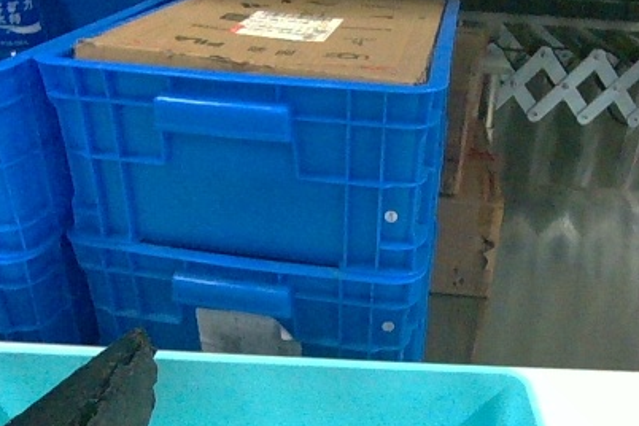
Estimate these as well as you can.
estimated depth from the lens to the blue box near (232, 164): 494 mm.
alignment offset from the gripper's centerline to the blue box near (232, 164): Left 114 mm; down 146 mm.
